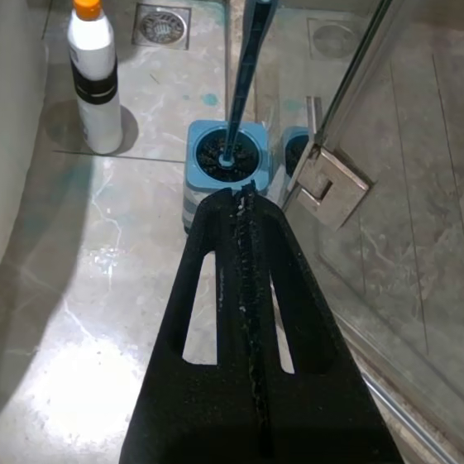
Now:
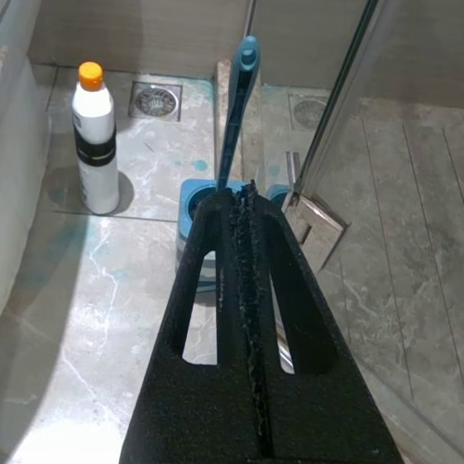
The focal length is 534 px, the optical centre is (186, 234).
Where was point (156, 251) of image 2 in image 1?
[162, 194]
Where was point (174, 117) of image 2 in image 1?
[183, 45]
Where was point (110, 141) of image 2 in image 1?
[110, 76]
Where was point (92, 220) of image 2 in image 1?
[94, 160]
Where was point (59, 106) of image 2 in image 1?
[56, 32]
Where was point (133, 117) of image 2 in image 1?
[137, 45]
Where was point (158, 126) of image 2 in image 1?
[164, 55]
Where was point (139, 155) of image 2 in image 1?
[144, 89]
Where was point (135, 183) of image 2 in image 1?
[139, 119]
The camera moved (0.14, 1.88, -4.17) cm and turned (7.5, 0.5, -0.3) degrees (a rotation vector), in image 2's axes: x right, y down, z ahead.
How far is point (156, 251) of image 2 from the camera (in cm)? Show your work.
Same point in image 1: (162, 194)
Lens distortion: small
Corrected for the turn = (162, 194) rotated by (-7.5, -0.5, 0.3) degrees = (157, 264)
Shift in y = 264 - 251 = 13 px
Pixels from centre = 264 - 234 = 30 px
Depth = (focal length * move down - pixels from centre * move ahead) / shift = (534 * 1.88 - 30 * (-4.17)) / 13 = (1003.92 - (-125.1)) / 13 = 1129.02 / 13 = 86.8 cm
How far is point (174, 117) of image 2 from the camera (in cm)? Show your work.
Same point in image 1: (183, 45)
Lens distortion: small
Corrected for the turn = (183, 45) rotated by (-7.5, -0.5, 0.3) degrees = (179, 121)
Shift in x = 179 - 174 = 5 px, too small to triangulate
Depth by eye: about 105.3 cm
